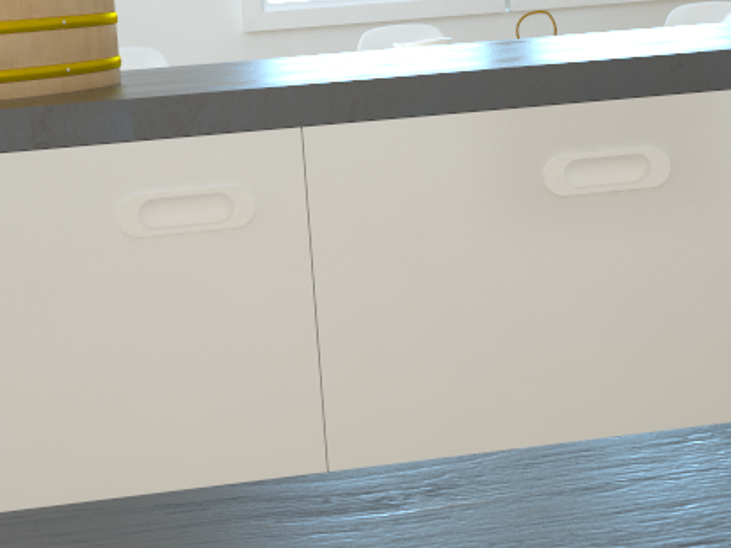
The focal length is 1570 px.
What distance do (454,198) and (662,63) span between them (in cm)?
25

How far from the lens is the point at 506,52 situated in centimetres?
180

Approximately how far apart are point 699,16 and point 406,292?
11.8 ft

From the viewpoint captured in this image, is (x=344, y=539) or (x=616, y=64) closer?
(x=344, y=539)

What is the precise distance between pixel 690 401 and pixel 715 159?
25 cm

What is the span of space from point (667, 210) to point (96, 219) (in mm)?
562

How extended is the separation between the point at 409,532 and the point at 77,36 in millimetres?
1452

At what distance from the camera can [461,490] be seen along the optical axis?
295 mm

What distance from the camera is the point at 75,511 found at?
0.30m

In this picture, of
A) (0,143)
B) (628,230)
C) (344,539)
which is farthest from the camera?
(628,230)

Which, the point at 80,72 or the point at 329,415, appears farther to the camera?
the point at 80,72

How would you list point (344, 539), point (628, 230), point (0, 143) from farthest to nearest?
1. point (628, 230)
2. point (0, 143)
3. point (344, 539)

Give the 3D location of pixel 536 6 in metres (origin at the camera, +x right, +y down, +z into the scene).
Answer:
(0.61, -0.95, 5.52)

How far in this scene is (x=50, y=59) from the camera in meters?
1.63

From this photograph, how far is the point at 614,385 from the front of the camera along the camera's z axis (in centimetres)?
160

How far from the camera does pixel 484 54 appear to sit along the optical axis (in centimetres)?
180

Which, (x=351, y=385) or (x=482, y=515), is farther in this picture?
(x=351, y=385)

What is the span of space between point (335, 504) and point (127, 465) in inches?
50.0

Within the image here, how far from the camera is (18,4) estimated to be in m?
1.60

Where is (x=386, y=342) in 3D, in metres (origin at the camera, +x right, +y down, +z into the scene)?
(0.02, 0.07, 1.55)

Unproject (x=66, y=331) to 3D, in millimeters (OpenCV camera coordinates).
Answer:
(-281, 53, 1504)

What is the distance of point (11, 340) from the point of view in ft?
4.91

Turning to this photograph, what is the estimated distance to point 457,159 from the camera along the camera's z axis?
1.53 m
